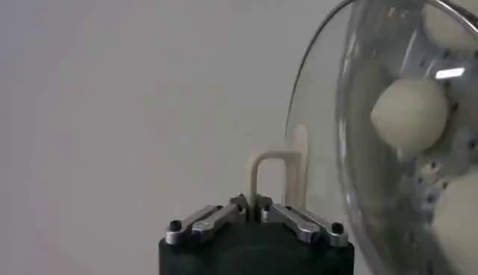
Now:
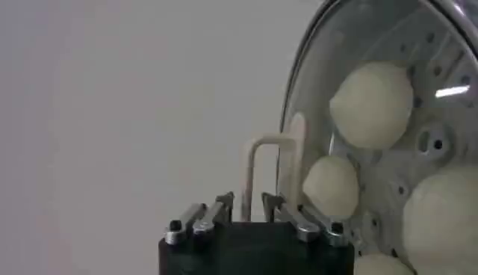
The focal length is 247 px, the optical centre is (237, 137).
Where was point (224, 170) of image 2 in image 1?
[266, 129]
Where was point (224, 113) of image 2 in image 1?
[265, 68]
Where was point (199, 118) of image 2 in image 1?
[238, 74]
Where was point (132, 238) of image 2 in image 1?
[175, 199]
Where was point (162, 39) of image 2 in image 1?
out of view
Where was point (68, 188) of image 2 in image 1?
[112, 150]
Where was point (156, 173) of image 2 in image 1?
[196, 134]
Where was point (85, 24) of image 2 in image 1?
out of view
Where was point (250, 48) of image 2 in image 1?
out of view
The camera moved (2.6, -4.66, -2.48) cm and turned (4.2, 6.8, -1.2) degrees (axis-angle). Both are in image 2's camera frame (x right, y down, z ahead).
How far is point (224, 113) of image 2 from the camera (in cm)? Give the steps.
Match in image 1: (265, 68)
Lens distortion: small
With the camera's turn undone = (265, 68) rotated by (-4.2, -6.8, 1.2) degrees = (237, 88)
Shift in y = 88 - 113 = -25 px
Pixels from centre = 88 - 137 = -49 px
Depth = (focal length × move down - pixels from centre × move ahead) / shift = (247 × (-4.66) - (-49) × (-2.48)) / (-25) = (-1151.02 - 121.52) / (-25) = -1272.54 / (-25) = 50.9 cm
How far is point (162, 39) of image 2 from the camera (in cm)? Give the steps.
Match in image 1: out of view, so can't triangulate
Depth by eye ≈ 48.2 cm
